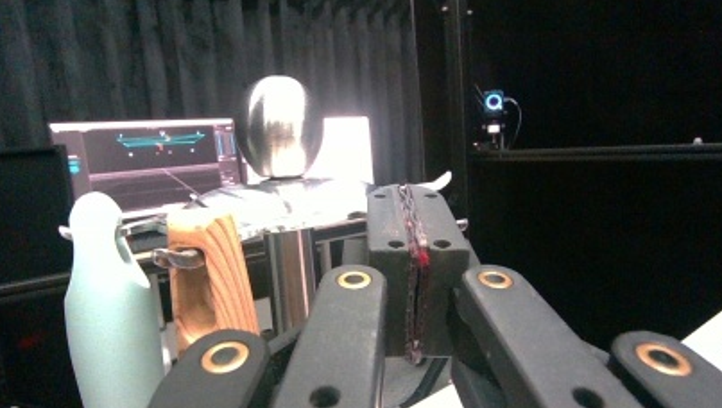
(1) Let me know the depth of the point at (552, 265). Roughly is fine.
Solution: 1.3 meters.
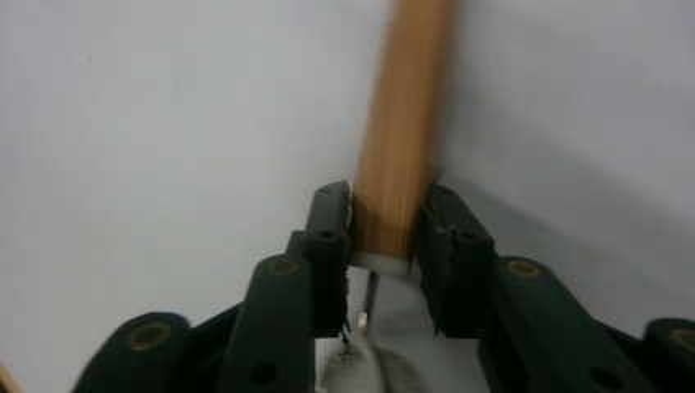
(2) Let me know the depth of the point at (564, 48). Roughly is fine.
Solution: 0.1 meters.
